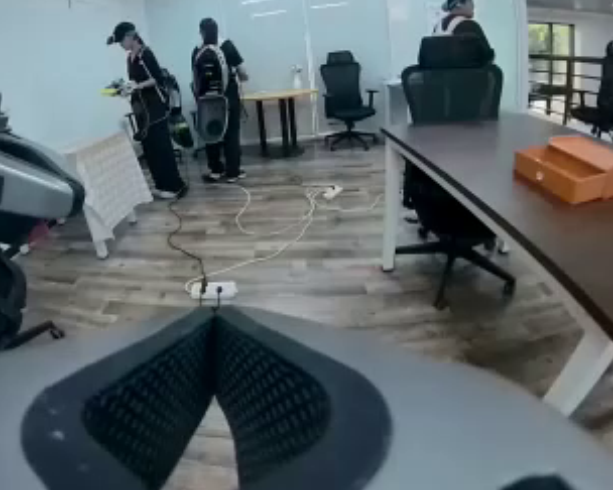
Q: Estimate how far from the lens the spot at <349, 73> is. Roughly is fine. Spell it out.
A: Three hundred sixty-one centimetres.
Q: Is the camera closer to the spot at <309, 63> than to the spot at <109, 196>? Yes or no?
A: No.
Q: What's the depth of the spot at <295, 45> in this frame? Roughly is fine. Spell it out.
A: Three hundred forty-five centimetres.
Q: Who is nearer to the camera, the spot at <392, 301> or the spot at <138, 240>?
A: The spot at <392, 301>.
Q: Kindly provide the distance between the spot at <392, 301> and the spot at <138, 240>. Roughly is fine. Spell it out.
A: One hundred sixty-nine centimetres.
